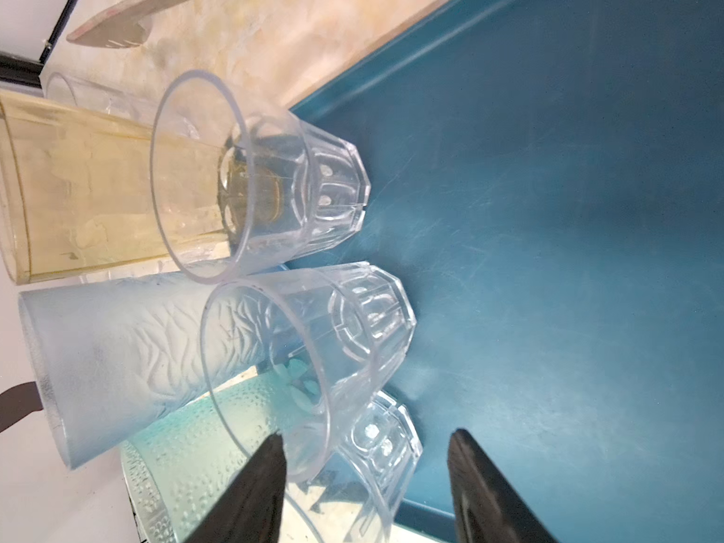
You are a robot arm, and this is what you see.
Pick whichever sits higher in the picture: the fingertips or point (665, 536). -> The fingertips are higher in the picture.
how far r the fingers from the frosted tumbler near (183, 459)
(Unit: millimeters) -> 129 mm.
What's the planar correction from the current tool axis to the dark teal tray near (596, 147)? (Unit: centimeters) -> The gripper should go 9.5 cm right and 7.0 cm up.
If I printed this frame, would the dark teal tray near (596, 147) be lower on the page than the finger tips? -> No.
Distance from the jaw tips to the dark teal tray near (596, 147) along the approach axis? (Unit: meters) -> About 0.072 m along the axis.
